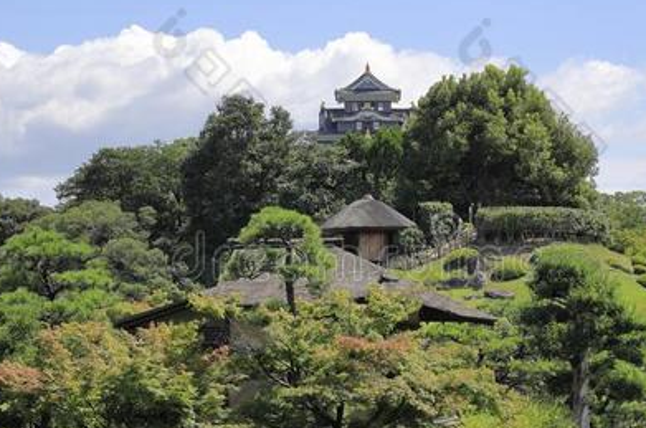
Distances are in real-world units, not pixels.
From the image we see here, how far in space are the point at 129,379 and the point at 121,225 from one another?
1200 inches

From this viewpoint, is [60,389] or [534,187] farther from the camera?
[534,187]

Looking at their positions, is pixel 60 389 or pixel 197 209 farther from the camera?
pixel 197 209

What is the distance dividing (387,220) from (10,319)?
25145 millimetres

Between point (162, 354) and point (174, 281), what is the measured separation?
22.4m

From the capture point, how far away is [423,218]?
52.2 meters

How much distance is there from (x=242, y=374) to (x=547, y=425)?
242 inches

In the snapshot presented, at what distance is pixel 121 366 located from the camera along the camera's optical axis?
21549mm

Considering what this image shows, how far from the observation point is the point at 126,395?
21473 millimetres

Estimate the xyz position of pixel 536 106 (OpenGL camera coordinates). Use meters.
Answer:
(9.80, 4.94, -55.23)

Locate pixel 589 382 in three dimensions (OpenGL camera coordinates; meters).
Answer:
(5.69, -3.61, -25.57)

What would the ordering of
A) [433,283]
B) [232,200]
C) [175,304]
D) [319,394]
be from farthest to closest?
[232,200] > [433,283] > [175,304] > [319,394]

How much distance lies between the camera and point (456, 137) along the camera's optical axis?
174ft

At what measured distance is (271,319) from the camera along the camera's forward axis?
22.5 meters

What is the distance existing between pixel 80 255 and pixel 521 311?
12.7m

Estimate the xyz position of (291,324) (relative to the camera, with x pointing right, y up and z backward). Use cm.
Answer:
(-58, -204, -2223)

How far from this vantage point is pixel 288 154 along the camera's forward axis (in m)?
54.9

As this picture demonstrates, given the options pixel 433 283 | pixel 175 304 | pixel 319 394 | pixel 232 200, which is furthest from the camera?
pixel 232 200

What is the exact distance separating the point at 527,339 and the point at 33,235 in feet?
46.0

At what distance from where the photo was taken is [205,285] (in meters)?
51.0

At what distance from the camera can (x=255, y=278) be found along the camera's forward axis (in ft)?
91.3

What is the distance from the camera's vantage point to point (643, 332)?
83.0 feet

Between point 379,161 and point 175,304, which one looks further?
point 379,161
